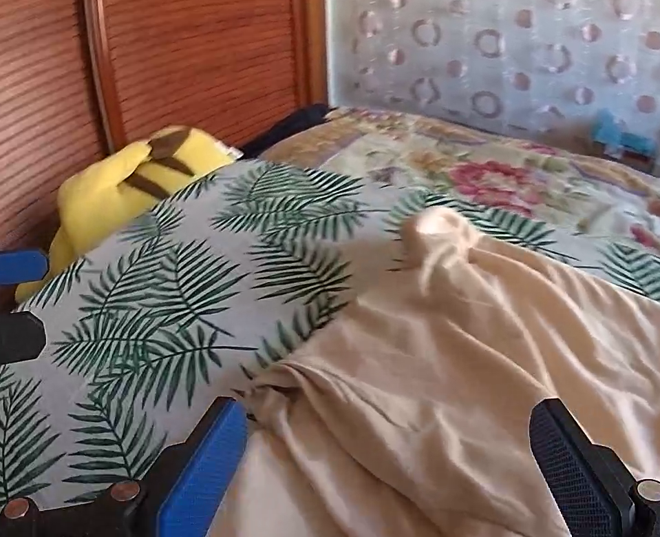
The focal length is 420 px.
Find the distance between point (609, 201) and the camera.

37.0 inches

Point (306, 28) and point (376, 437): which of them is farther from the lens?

point (306, 28)

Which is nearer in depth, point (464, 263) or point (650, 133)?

point (464, 263)

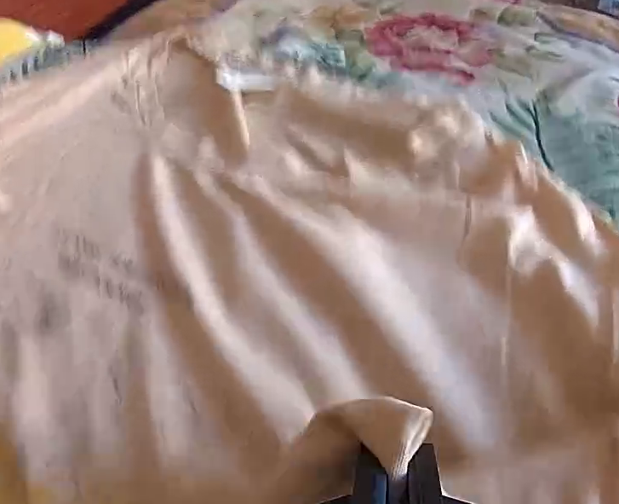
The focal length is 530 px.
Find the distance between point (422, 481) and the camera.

3.9 inches

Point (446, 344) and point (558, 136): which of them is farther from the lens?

point (558, 136)

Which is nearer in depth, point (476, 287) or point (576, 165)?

point (476, 287)

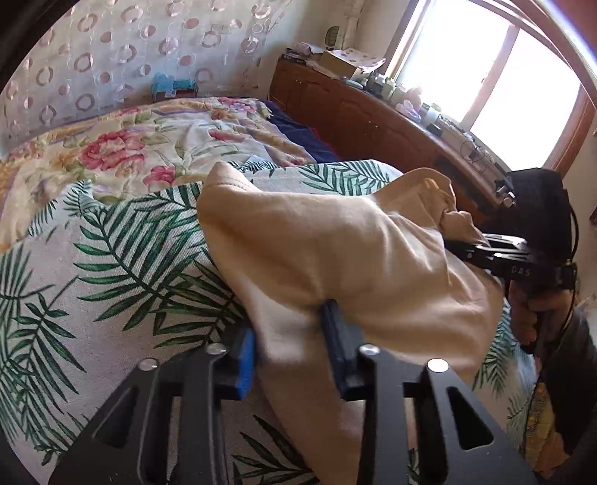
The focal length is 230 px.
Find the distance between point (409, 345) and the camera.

5.0 inches

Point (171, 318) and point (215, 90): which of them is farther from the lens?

point (215, 90)

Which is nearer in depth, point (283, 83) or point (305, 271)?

point (305, 271)

